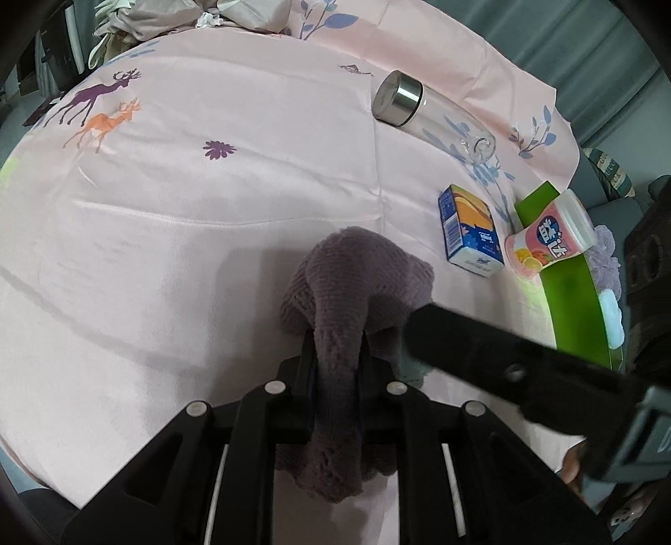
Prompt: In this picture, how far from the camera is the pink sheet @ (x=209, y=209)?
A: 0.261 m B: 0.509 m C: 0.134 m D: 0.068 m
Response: C

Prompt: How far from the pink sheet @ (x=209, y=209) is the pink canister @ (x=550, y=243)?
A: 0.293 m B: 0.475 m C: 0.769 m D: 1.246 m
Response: A

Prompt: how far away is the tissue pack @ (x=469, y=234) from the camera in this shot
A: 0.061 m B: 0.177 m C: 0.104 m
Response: B

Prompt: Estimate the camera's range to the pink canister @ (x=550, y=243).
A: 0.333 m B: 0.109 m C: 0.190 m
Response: C

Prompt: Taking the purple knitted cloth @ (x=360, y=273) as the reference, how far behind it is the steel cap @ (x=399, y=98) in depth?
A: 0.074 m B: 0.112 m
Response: B

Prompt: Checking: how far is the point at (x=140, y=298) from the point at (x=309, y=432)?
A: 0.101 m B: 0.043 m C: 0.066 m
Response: A

